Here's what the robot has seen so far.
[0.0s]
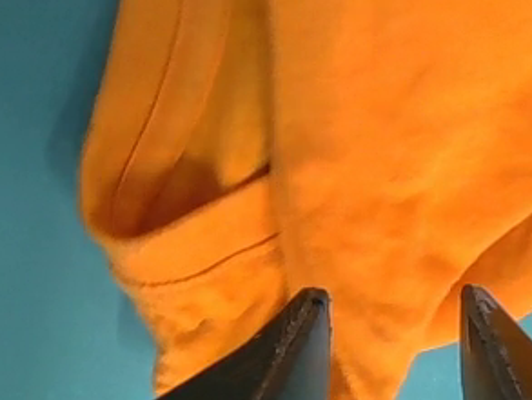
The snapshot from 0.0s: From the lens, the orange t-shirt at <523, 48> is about 169 millimeters away.
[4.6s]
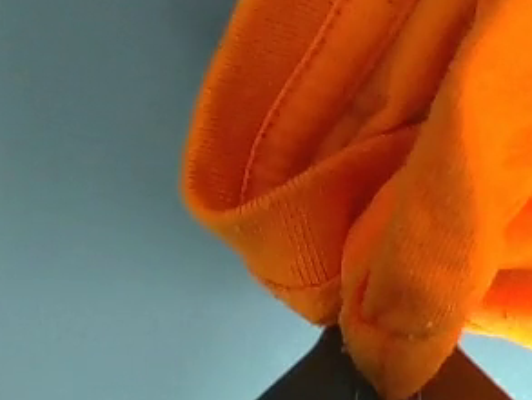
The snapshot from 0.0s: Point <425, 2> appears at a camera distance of 157 millimeters.
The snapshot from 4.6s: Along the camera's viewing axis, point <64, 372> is 170 millimeters out.
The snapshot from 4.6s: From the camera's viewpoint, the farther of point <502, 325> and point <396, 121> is point <502, 325>.
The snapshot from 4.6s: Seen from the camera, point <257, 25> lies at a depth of 106 millimeters.
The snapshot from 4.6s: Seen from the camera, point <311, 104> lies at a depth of 111 millimeters.
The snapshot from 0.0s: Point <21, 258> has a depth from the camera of 189 millimeters.
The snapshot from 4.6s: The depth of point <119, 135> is 125 millimeters.
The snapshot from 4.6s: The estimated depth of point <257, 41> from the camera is 107 millimeters.
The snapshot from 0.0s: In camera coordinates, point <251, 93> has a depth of 165 millimeters.
